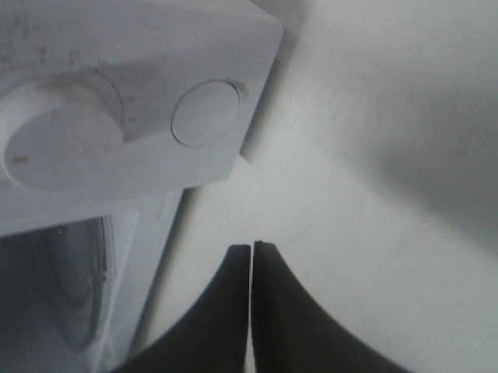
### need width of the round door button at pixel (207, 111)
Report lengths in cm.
roughly 3.5cm

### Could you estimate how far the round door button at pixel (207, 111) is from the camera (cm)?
The round door button at pixel (207, 111) sits about 17.3cm away.

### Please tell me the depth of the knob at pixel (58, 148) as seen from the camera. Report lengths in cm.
It's roughly 12.5cm from the lens.

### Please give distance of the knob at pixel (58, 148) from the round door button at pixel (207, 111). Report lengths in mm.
The distance is about 67mm.

